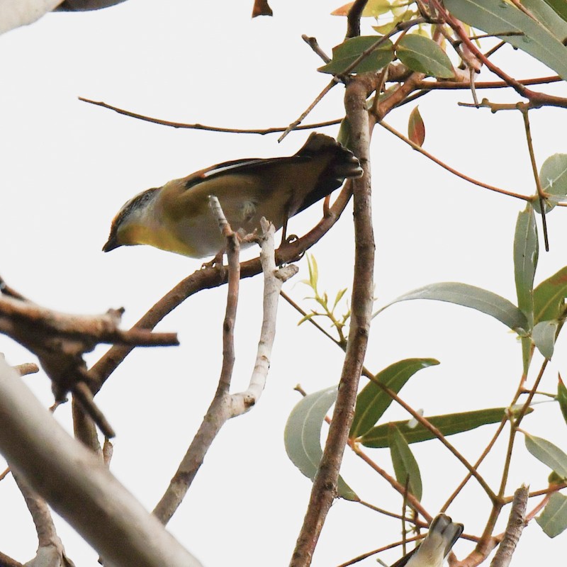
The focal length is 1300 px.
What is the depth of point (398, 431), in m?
0.709
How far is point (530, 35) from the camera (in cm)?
66.0
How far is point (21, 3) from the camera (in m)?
0.516
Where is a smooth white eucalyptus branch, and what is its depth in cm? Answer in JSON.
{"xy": [224, 397], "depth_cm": 52.4}
